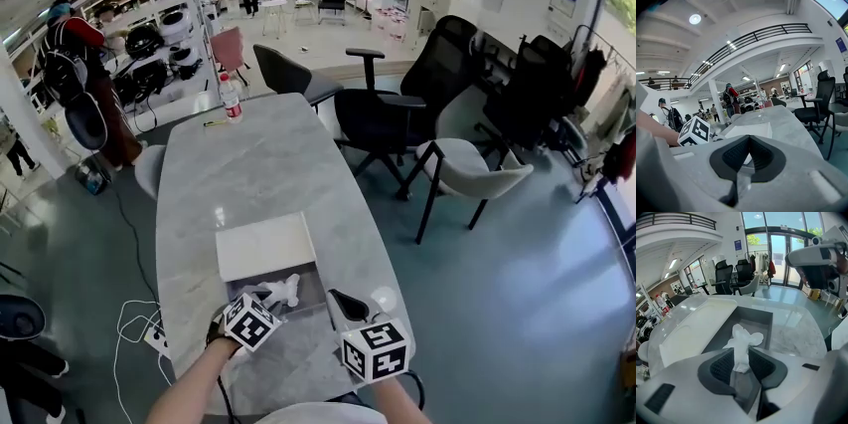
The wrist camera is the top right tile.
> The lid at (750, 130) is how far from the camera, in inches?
13.2 in
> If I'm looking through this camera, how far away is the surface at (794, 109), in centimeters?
111.8 cm
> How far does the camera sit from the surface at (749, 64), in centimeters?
285.9 cm
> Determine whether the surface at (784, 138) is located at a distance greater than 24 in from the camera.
no
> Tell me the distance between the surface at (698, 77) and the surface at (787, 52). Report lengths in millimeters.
5391 mm
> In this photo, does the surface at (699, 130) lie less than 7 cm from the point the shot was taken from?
no
